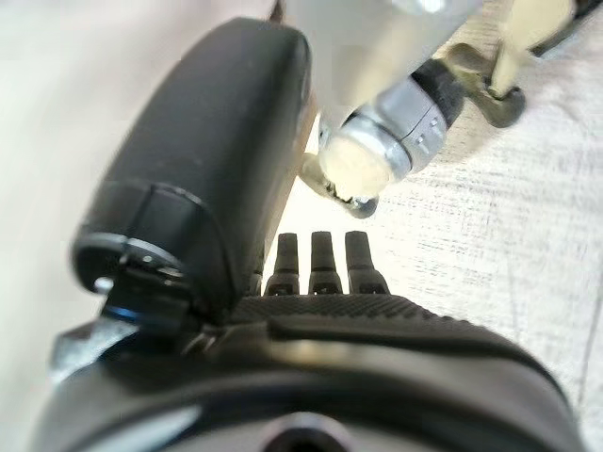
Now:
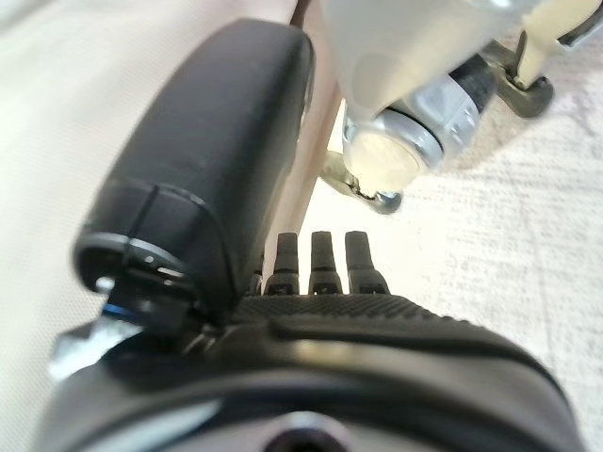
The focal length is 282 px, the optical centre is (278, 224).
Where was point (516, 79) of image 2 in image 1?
[491, 88]
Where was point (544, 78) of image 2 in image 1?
[517, 89]
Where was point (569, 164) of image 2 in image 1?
[536, 175]
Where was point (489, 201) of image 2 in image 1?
[459, 209]
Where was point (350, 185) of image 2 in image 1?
[328, 188]
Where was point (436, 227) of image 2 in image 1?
[408, 233]
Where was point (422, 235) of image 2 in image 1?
[394, 241]
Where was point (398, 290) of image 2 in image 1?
hidden
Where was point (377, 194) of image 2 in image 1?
[351, 198]
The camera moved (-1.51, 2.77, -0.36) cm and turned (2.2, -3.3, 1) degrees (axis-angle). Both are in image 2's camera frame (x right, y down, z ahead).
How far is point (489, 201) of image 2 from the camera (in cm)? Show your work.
In image 1: (459, 209)
Lens distortion: small
With the camera's turn undone = (459, 209) rotated by (-2.2, 3.3, -1) degrees = (482, 216)
Parallax in y = 216 - 201 = 15 px
Pixels from centre = 216 - 224 = -8 px
Depth = (focal length * move down - pixels from centre * move ahead) / parallax = (282 * 2.77 - (-8) * (-0.36)) / 15 = (781.14 - 2.88) / 15 = 778.26 / 15 = 51.9 cm
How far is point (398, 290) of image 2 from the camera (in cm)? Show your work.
In image 1: hidden, so can't triangulate
Depth ~ 54.0 cm
